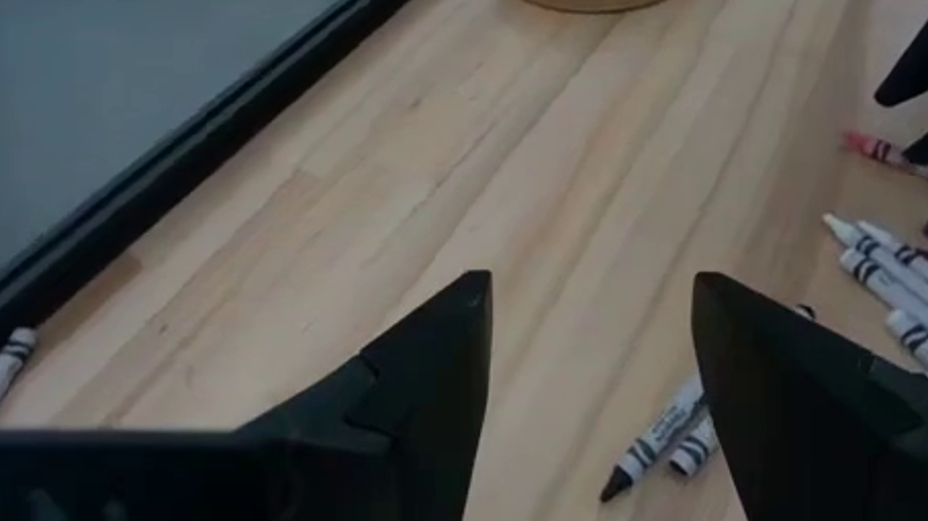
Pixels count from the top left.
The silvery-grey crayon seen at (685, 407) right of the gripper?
Yep.
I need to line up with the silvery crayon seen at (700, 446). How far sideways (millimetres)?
Roughly 43 mm right.
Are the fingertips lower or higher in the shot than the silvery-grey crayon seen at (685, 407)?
The fingertips are higher in the shot.
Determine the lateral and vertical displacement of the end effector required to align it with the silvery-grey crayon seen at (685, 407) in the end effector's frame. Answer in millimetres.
Go 40 mm right and 91 mm down.
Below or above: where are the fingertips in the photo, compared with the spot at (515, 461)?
In the photo, the fingertips are above the spot at (515, 461).
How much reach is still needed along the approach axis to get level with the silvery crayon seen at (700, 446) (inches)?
3.1 in in the pointing direction.
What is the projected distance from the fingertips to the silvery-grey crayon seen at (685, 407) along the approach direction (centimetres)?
It's 9.0 cm.
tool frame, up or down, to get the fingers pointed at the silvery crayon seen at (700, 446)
It's down in the gripper's frame.
